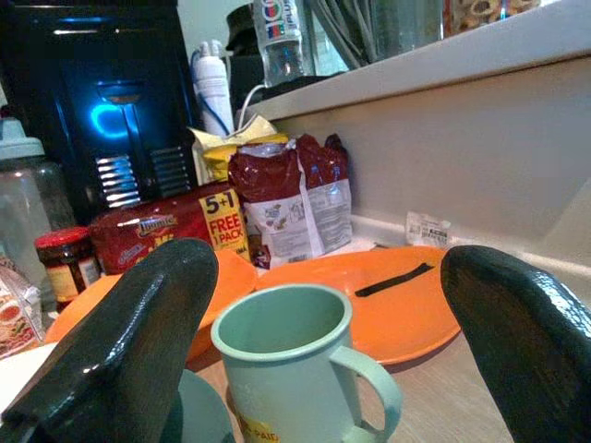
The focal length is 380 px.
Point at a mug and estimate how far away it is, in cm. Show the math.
Location: (287, 370)
Edges: (223, 363), (379, 363)
Size in the image = 379 - 223 = 156 px
True size ≈ 8.5 cm
Distance = focal length · true size / size in the image = 380 · 8.5 / 156 = 20.7 cm
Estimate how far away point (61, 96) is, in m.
0.576
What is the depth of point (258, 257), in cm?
54.7
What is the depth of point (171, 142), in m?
0.667
